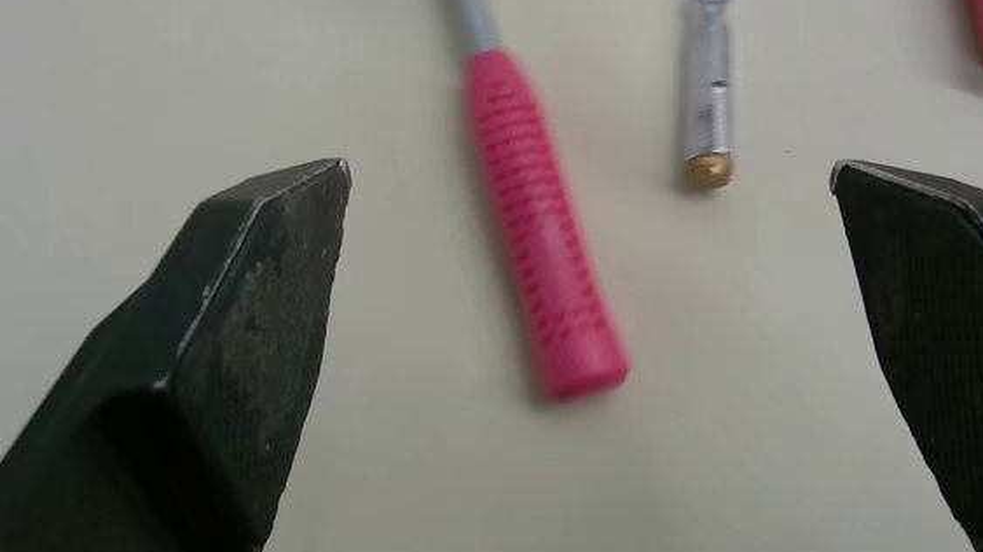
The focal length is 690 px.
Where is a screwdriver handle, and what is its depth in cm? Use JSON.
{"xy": [577, 343], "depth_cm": 17.2}
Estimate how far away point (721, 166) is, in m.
0.194
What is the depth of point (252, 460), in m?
0.065
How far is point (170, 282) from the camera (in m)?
0.061
